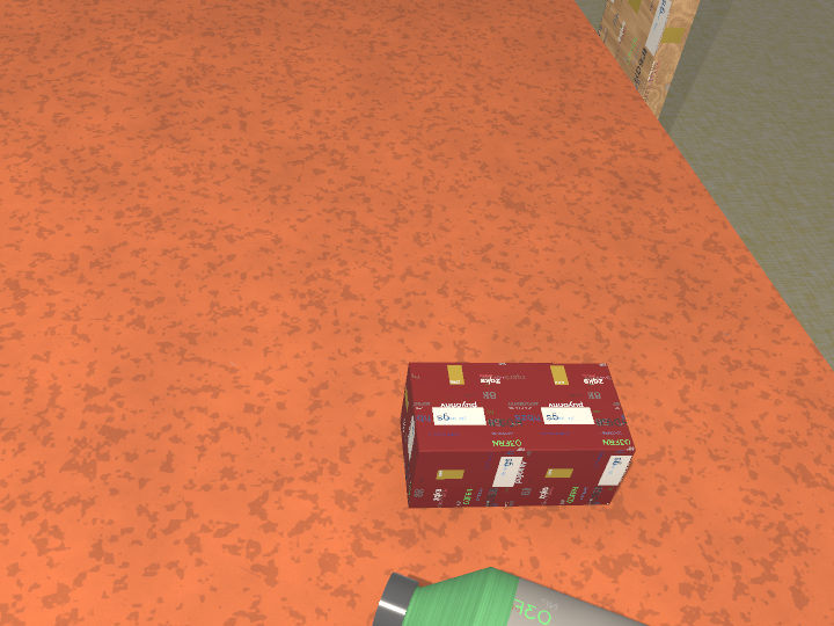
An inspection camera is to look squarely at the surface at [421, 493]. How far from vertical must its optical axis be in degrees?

90 degrees

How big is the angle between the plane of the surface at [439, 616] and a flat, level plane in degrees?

39 degrees

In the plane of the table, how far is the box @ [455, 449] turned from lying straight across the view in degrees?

5 degrees

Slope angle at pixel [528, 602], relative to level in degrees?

17 degrees

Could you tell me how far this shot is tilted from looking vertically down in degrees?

46 degrees

